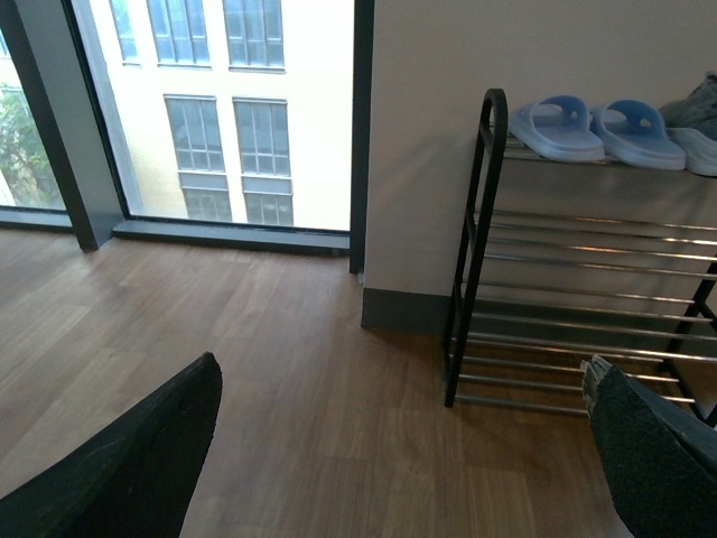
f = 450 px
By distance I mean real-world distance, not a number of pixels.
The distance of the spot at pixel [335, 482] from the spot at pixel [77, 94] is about 1269 millimetres.
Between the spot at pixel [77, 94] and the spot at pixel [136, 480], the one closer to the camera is the spot at pixel [136, 480].
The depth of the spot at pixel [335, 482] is 689 millimetres.
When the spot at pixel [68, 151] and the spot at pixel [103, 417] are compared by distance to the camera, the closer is the spot at pixel [103, 417].
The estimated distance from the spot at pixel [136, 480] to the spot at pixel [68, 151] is 1475 millimetres.
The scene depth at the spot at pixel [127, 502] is 66 millimetres.
